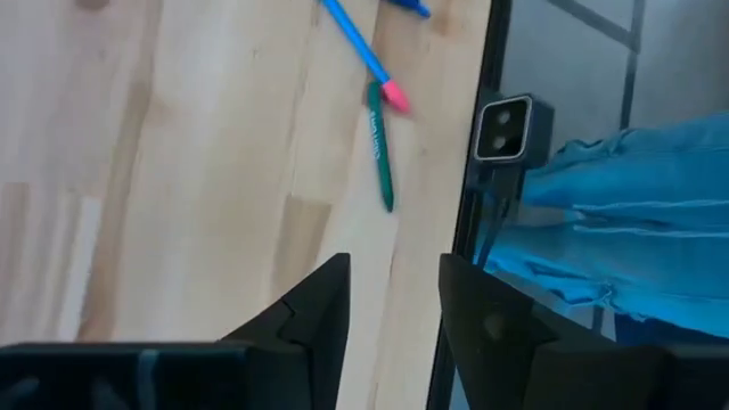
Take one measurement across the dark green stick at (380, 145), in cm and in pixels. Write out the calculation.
True size ~ 8.8 cm
Edges: (373, 82), (388, 211)
Size in pixels = sqrt((388 - 373)**2 + (211 - 82)**2) = 130 px
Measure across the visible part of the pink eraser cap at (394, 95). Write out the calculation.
True size ~ 2.6 cm
Edges: (384, 83), (408, 112)
Size in pixels = sqrt((408 - 384)**2 + (112 - 83)**2) = 38 px
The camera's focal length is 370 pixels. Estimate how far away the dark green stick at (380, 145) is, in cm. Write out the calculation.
Distance = focal length * true size / size in pixels = 370 * 8.8 / 130 = 25.0 cm
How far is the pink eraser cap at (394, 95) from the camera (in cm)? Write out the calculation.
Distance = focal length * true size / size in pixels = 370 * 2.6 / 38 = 25.3 cm
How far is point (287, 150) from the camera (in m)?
0.23
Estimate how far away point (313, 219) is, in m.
0.24
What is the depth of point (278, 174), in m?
0.23
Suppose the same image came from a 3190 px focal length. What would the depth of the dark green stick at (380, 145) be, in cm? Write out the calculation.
Distance = focal length * true size / size in pixels = 3190 * 8.8 / 130 = 215.9 cm
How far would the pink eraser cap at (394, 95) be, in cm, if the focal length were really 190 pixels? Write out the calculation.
Distance = focal length * true size / size in pixels = 190 * 2.6 / 38 = 13.0 cm
